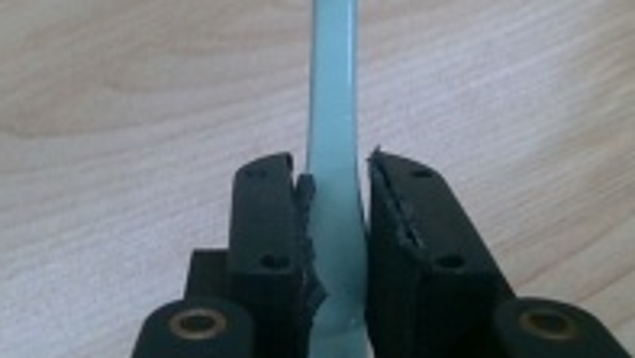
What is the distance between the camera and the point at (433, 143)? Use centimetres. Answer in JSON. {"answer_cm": 19.8}
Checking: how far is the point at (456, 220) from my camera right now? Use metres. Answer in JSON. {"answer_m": 0.088}
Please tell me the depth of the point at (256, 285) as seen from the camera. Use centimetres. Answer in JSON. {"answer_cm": 7.7}
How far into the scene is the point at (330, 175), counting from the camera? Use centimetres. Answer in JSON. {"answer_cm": 9.9}
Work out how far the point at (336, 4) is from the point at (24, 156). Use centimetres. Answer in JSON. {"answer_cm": 12.0}
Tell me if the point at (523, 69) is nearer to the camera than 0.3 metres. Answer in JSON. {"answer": true}
